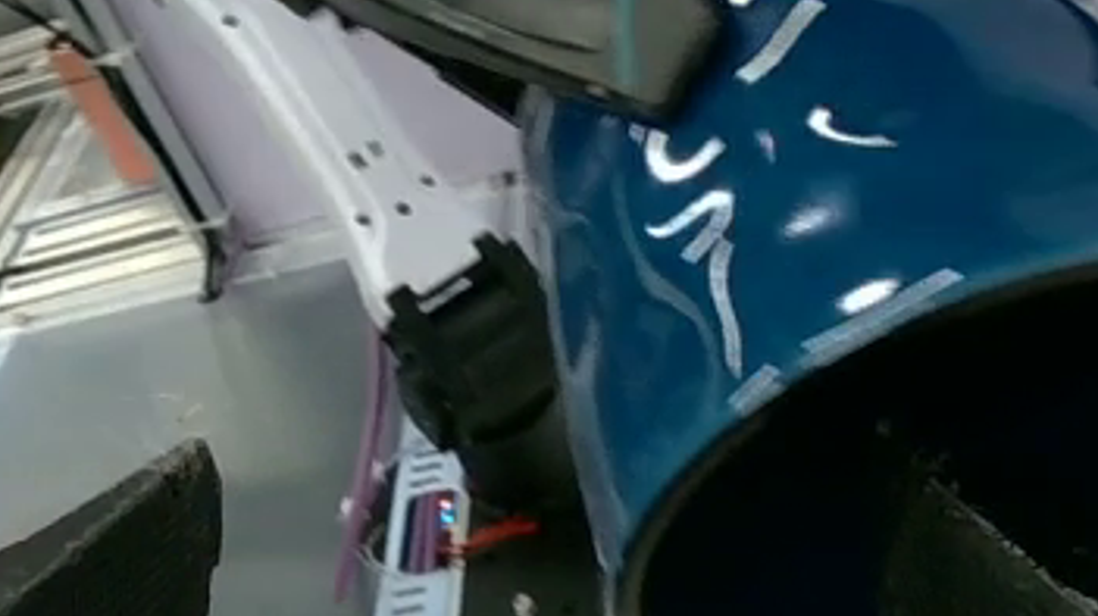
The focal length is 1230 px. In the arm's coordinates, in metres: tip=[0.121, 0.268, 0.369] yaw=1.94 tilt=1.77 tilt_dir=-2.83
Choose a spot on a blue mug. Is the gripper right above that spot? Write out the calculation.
Blue mug: at (940, 273)
Where the gripper would land: below the picture
Offset right in the picture ~ 0.046 m
Offset up in the picture ~ -0.021 m, after correcting for the viewing angle (in raw pixels, the point is above the landing spot)
Picture right, in the arm's axes = (cos(yaw), sin(yaw)) = (cos(1.94), sin(1.94)) = (-0.361, 0.933)
Picture up, in the arm's axes = (-sin(yaw), cos(yaw)) = (-0.933, -0.361)
Move = offset right * picture right + offset up * picture up = 0.046 * (-0.361, 0.933) + (-0.021) * (-0.933, -0.361) = (0.003, 0.050) m
Target = tip + move = (0.121, 0.268) + (0.003, 0.050) = (0.124, 0.318) m
Distance to move = sqrt(0.003**2 + 0.050**2) = 0.050 m
Lined up (within 0.02 m)? 0.050 >= 0.02, so no
